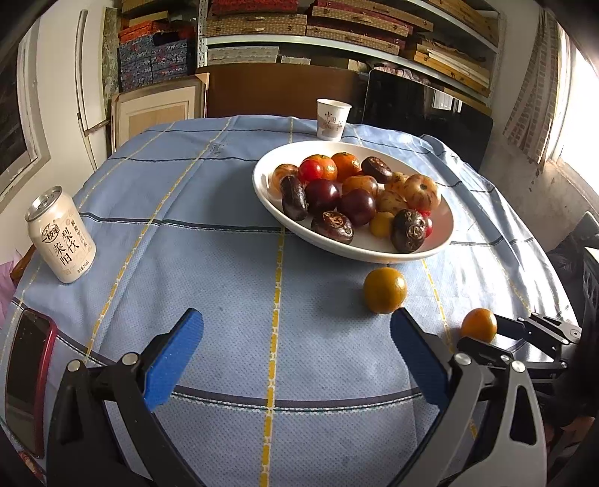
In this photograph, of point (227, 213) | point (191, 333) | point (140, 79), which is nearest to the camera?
point (191, 333)

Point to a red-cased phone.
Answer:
(26, 378)

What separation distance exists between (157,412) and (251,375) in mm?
77

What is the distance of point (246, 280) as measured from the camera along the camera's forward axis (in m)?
0.195

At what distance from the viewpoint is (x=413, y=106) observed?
0.997 metres

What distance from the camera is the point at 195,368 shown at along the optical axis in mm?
137

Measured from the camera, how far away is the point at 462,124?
3.366 feet

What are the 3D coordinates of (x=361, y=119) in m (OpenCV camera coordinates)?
(0.374, -0.736, 1.145)

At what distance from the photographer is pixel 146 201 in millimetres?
258

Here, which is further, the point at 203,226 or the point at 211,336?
the point at 203,226

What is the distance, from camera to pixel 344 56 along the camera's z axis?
97.5 centimetres

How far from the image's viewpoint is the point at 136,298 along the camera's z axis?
16.7 cm

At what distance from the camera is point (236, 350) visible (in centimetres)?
15.1

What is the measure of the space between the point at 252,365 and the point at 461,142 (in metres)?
1.658

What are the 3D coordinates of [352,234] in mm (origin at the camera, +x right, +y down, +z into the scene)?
(52, -12, 210)

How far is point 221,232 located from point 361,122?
1217 millimetres

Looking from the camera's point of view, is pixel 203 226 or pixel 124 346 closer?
pixel 124 346

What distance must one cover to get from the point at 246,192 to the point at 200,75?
1.137m
